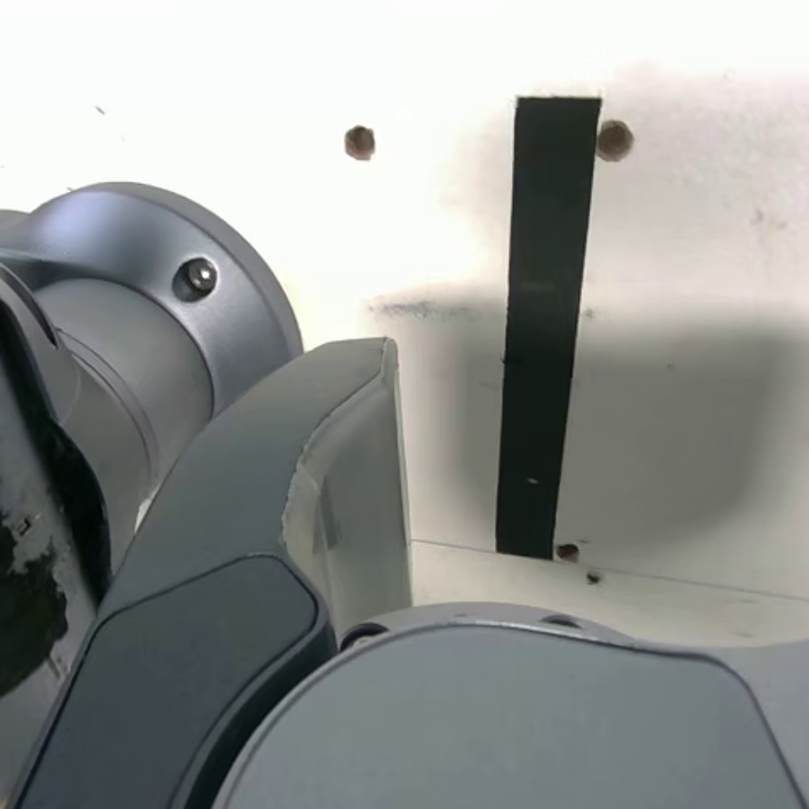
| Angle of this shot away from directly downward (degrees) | 34 |
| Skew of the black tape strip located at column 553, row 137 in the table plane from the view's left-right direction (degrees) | 88 |
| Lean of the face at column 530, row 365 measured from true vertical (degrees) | 90 |
